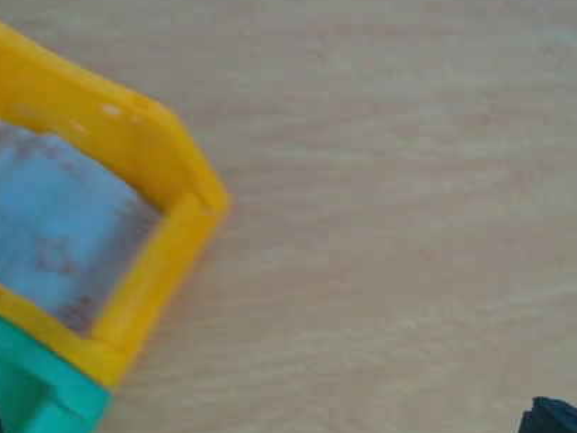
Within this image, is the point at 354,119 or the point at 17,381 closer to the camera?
the point at 17,381

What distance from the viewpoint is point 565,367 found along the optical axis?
1.124ft

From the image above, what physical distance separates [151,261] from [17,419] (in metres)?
0.101

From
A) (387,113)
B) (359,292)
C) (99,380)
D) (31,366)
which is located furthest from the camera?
(387,113)

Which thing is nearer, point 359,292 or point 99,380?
point 99,380

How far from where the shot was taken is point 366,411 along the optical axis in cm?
30.3

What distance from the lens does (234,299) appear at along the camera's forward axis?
1.027ft

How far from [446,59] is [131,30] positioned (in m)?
0.234

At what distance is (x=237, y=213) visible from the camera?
1.104 feet

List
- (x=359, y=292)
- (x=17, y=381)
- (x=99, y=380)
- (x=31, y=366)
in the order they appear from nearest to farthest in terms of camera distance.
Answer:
(x=31, y=366), (x=99, y=380), (x=17, y=381), (x=359, y=292)

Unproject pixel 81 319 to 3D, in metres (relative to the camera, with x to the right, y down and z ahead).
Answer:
(-0.104, 0.051, 0.269)

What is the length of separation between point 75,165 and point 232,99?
118mm

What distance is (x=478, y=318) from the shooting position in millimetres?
343

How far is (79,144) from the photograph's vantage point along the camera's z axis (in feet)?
1.007

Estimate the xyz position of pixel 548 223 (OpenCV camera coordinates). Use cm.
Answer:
(17.7, 0.5, 38.6)

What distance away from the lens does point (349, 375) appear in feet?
1.015

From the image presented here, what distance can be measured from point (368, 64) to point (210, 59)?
116 millimetres

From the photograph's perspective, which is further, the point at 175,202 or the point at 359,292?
the point at 359,292

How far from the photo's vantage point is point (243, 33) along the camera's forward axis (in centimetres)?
39.8

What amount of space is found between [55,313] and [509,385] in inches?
10.21

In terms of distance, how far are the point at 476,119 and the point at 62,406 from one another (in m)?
0.334

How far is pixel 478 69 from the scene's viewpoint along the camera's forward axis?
1.425 feet

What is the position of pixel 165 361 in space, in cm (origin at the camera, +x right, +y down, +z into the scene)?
(-6.6, 7.8, 29.0)
